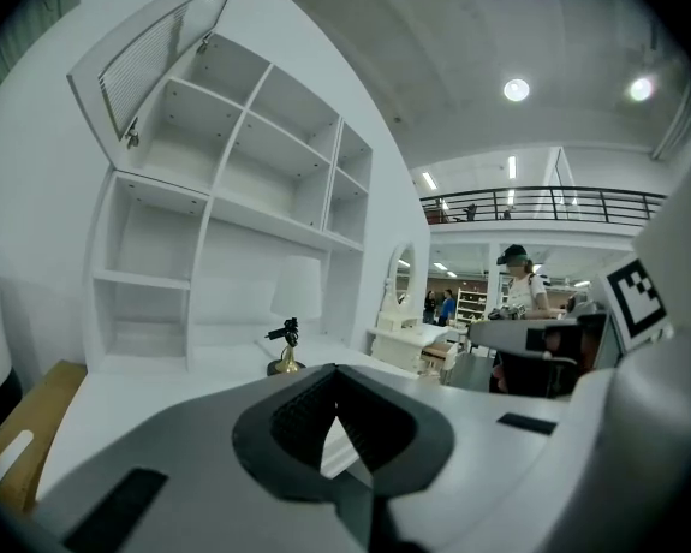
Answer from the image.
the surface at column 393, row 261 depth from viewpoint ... 1675 millimetres.
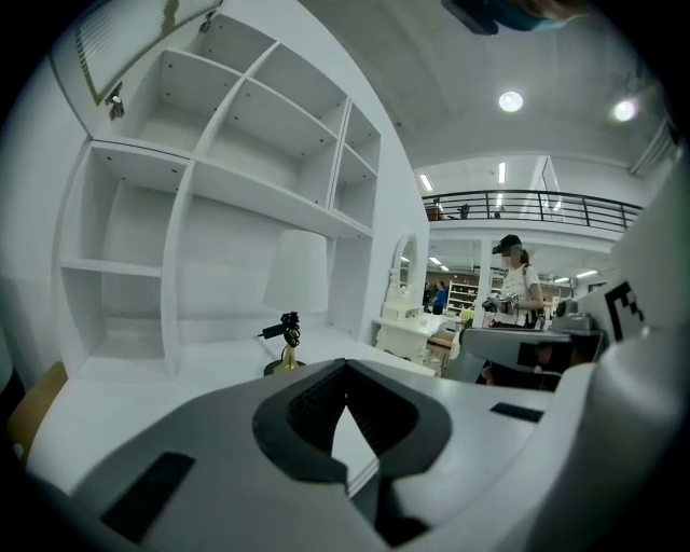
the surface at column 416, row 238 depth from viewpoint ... 1654 millimetres.
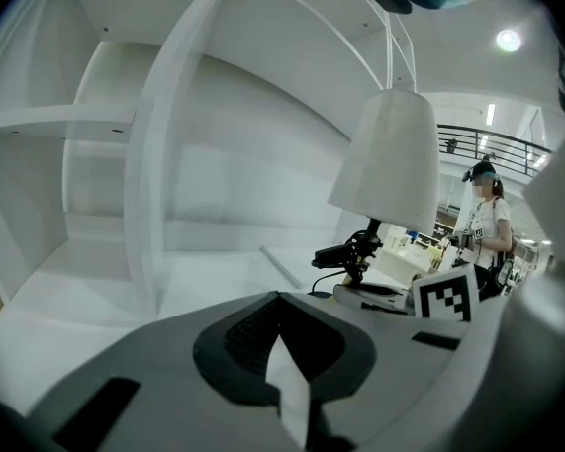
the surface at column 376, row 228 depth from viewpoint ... 207 millimetres.
